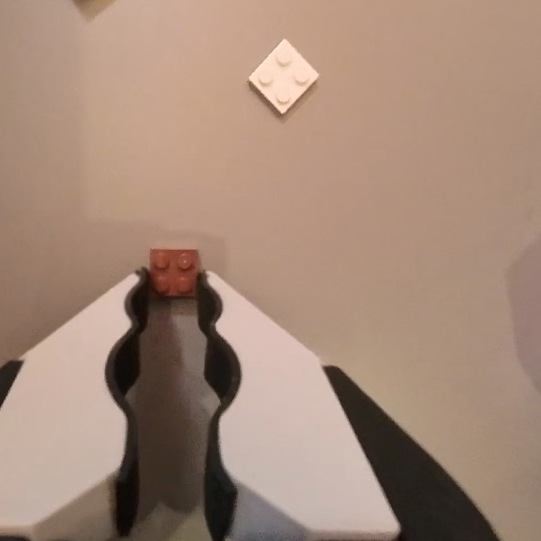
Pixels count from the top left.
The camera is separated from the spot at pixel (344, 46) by sixteen centimetres.
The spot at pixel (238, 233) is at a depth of sixteen centimetres.
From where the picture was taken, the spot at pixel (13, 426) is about seven centimetres away.
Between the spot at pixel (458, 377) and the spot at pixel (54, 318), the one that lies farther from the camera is the spot at pixel (458, 377).
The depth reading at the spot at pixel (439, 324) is eighteen centimetres.
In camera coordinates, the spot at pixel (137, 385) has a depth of sixteen centimetres.
